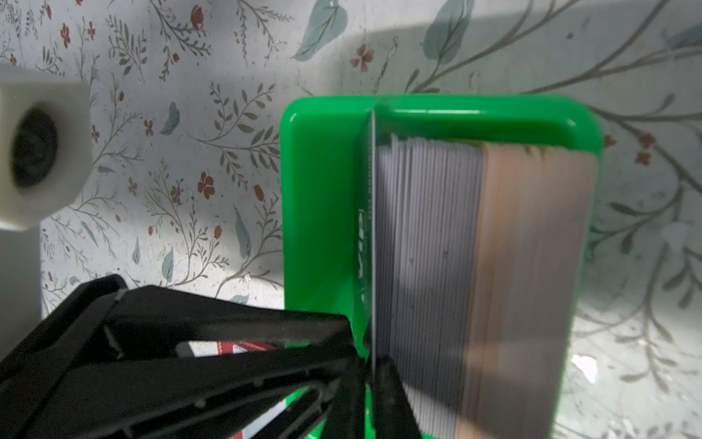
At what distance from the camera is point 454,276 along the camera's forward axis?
0.084 metres

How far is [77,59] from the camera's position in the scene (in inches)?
10.38

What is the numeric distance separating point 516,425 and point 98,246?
36.3 cm

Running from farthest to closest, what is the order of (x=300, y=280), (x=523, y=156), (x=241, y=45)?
(x=241, y=45) → (x=300, y=280) → (x=523, y=156)

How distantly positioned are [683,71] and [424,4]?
8.4cm

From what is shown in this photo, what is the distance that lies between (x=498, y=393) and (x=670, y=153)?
84mm

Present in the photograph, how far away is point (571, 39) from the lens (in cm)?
9.2

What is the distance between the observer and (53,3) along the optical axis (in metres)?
0.266

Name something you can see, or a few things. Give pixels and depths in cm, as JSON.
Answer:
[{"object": "green tray", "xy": [322, 213], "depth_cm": 12.6}]

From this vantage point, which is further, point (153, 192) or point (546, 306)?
point (153, 192)

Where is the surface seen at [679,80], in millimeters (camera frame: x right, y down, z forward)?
(95, -38, 81)

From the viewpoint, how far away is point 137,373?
91 mm

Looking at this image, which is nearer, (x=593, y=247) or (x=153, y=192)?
(x=593, y=247)

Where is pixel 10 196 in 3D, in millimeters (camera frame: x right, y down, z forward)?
(-71, -5, 69)

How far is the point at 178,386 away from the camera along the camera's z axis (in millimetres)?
89

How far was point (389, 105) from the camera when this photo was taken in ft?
0.290

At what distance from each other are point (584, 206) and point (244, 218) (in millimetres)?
174

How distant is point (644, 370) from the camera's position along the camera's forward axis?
103 mm
